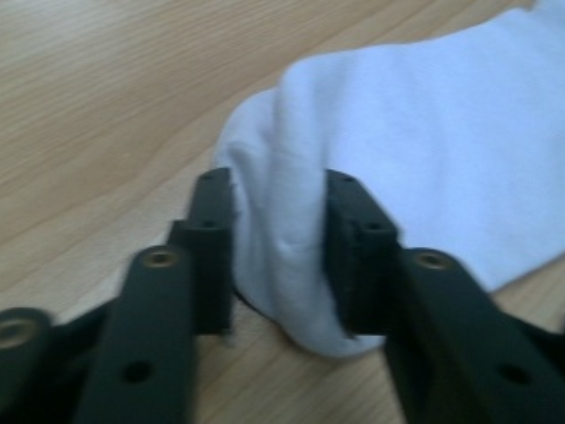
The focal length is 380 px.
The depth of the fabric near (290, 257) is 9cm.
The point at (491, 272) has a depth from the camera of 11cm.
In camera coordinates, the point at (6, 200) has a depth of 10cm.
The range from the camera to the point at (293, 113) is 11cm.
